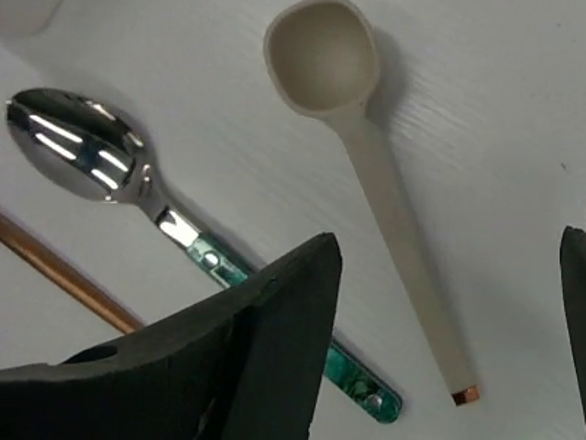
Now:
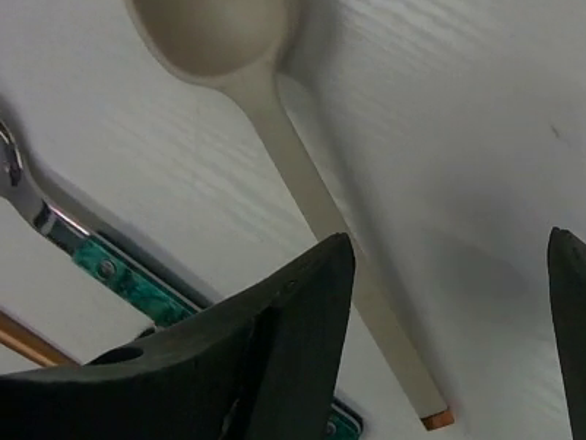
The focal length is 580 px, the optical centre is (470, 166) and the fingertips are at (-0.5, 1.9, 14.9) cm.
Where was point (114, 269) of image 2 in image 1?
[216, 261]
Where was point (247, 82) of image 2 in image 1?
[345, 115]
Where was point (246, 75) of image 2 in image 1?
[344, 110]
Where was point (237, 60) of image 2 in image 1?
[339, 100]
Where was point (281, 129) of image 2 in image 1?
[364, 154]
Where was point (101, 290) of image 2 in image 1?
[204, 275]
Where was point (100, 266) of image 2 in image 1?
[204, 258]
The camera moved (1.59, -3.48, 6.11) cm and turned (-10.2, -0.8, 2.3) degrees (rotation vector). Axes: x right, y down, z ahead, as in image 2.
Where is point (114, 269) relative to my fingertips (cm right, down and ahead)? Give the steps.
Match in image 1: (216, 261)
Lens distortion: small
Without the rotation = (216, 261) rotated by (10.2, 0.8, -2.3) degrees = (231, 166)
Shift in x = 231 - 114 = 117 px
Pixels from centre = 231 - 470 = -239 px
Depth = (focal length × move right - pixels from centre × move ahead) / shift = (580 × 1.59 - (-239) × 6.11) / 117 = (922.2 - (-1460.29)) / 117 = 2382.49 / 117 = 20.4 cm
Right of the camera ≈ -12.7 cm
Down from the camera ≈ 3.7 cm
From the fingertips = (right, down, depth) - fingertips = (-12.7, 3.7, 20.4) - (-0.5, 1.9, 14.9) = (-12.2, 1.8, 5.5) cm
Between the fingers? no
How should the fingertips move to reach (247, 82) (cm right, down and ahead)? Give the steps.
Match in image 1: (345, 115)
Lens distortion: small
Without the rotation = (345, 115) rotated by (10.2, 0.8, -2.3) degrees = (346, 14)
Shift in x = 346 - 247 = 99 px
Pixels from centre = 346 - 470 = -124 px
Depth = (focal length × move right - pixels from centre × move ahead) / shift = (580 × 1.59 - (-124) × 6.11) / 99 = (922.2 - (-757.64)) / 99 = 1679.84 / 99 = 17.0 cm
Right of the camera = (x - centre x) × depth / focal length = (247 - 470) × 17.0 / 580 = -6.5 cm
Down from the camera = (y - centre y) × depth / focal length = (82 - 166) × 17.0 / 580 = -2.5 cm
From the fingertips = (right, down, depth) - fingertips = (-6.5, -2.5, 17.0) - (-0.5, 1.9, 14.9) = (-6.0, -4.4, 2.1) cm
Between the fingers? no
